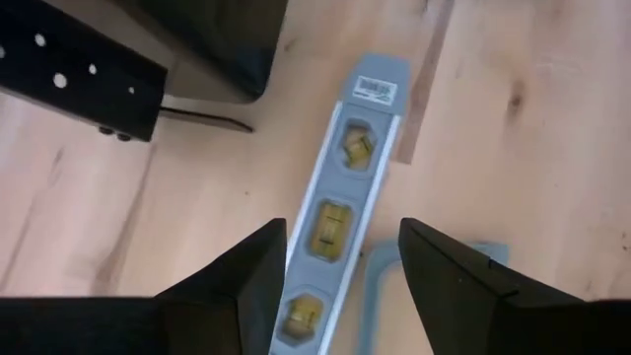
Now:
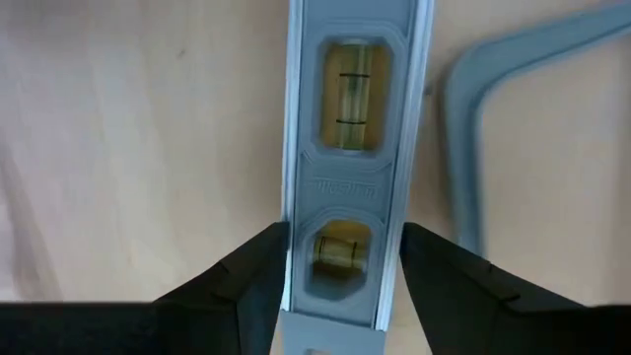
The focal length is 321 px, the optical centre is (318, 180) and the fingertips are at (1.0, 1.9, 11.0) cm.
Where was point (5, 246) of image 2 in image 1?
[105, 255]
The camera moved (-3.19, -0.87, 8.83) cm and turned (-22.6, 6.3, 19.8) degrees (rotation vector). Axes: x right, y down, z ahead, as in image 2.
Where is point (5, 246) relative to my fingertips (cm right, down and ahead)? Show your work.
In image 1: (105, 255)
Lens distortion: small
Without the rotation = (105, 255) rotated by (22.6, -6.3, -19.8) degrees = (83, 205)
Disparity in x = 83 - 5 = 78 px
Pixels from centre = 83 - 318 = -235 px
Depth = (focal length * move right - pixels from centre * move ahead) / disparity = (321 * (-3.19) - (-235) * 8.83) / 78 = (-1023.99 - (-2075.05)) / 78 = 1051.06 / 78 = 13.5 cm
Right of the camera = (x - centre x) * depth / focal length = (5 - 318) * 13.5 / 321 = -13.2 cm
Down from the camera = (y - centre y) * depth / focal length = (246 - 180) * 13.5 / 321 = 2.8 cm
From the fingertips = (right, down, depth) - fingertips = (-13.2, 2.8, 13.5) - (1.0, 1.9, 11.0) = (-14.2, 0.9, 2.5) cm
Between the fingers? no
